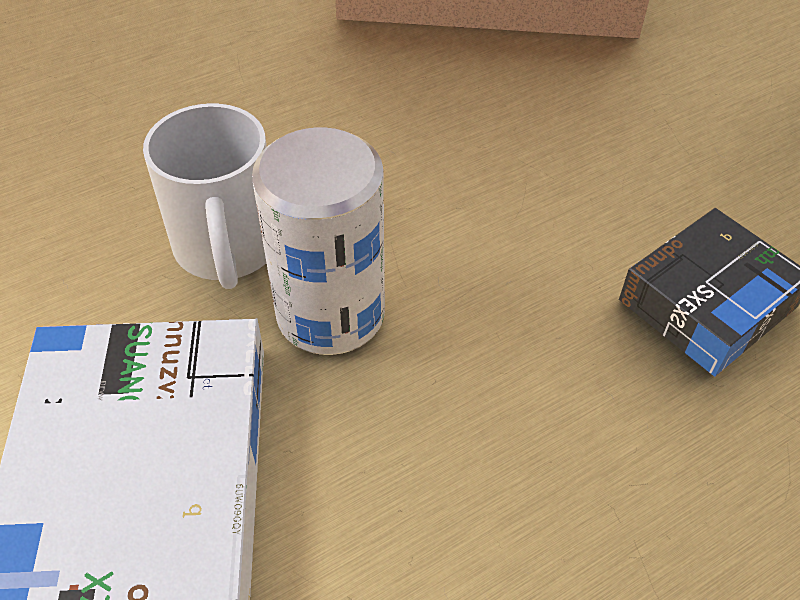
Prompt: Guess how far the can at <323, 237> is from the lens.
a) 16.0 cm b) 26.1 cm c) 42.6 cm
Response: c

Prompt: Guess how far the mug at <195, 203> is from the lens.
a) 49.1 cm b) 26.2 cm
Response: a

Prompt: Guess how far the spot at pixel <643, 237> is from the lens.
a) 36.9 cm b) 57.0 cm c) 23.9 cm
Response: b

Prompt: Guess how far the box at <713, 290> is from the lens.
a) 50.2 cm b) 26.0 cm c) 7.0 cm d) 13.5 cm
Response: a

Prompt: Guess how far the spot at pixel <227, 501> is from the lens.
a) 70.9 cm b) 121.6 cm c) 208.4 cm d) 41.4 cm
Response: d

